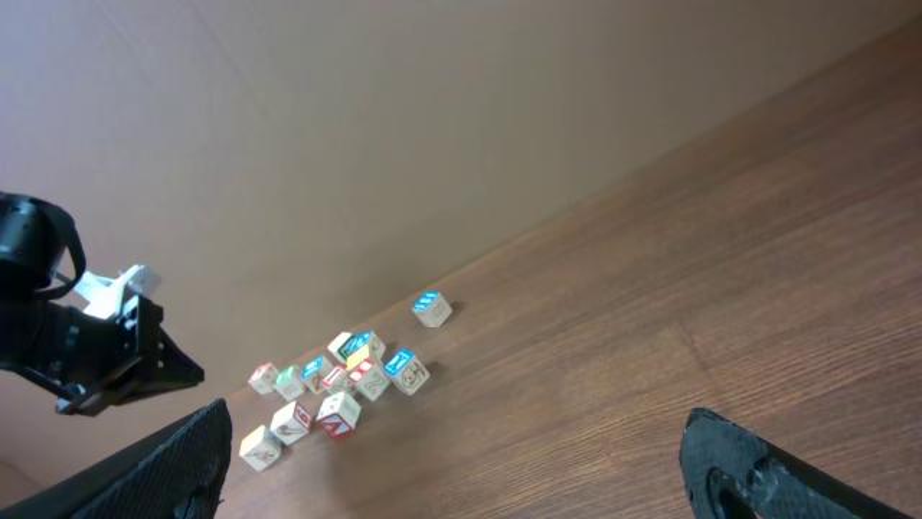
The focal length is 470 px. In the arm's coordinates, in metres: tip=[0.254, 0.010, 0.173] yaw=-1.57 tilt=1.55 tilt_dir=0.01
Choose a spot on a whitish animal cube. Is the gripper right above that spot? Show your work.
Whitish animal cube: pixel (405, 368)
Spot straight below the gripper: below the picture
Error right in the picture ≈ -0.163 m
Error up in the picture ≈ 0.296 m
Picture right, in the arm's axes = (cos(yaw), sin(yaw)) = (cos(-1.57), sin(-1.57)) = (0.001, -1.000)
Picture up, in the arm's axes = (-sin(yaw), cos(yaw)) = (1.000, 0.001)
Move = error right × picture right + error up × picture up = -0.163 × (0.001, -1.000) + 0.296 × (1.000, 0.001) = (0.296, 0.163) m
Target = tip + move = (0.254, 0.010) + (0.296, 0.163) = (0.550, 0.173) m
Distance to move = √(0.296² + 0.163²) = 0.338 m
Lined up (within 0.02 m)? 0.338 ≥ 0.02, so no
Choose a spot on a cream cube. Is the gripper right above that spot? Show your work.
Cream cube: pixel (337, 417)
Spot straight below the gripper: below the picture
Error right in the picture ≈ -0.246 m
Error up in the picture ≈ 0.279 m
Picture right, in the arm's axes = (cos(yaw), sin(yaw)) = (cos(-1.57), sin(-1.57)) = (0.001, -1.000)
Picture up, in the arm's axes = (-sin(yaw), cos(yaw)) = (1.000, 0.001)
Move = error right × picture right + error up × picture up = -0.246 × (0.001, -1.000) + 0.279 × (1.000, 0.001) = (0.279, 0.246) m
Target = tip + move = (0.254, 0.010) + (0.279, 0.246) = (0.533, 0.256) m
Distance to move = √(0.279² + 0.246²) = 0.372 m
Lined up (within 0.02 m)? 0.372 ≥ 0.02, so no
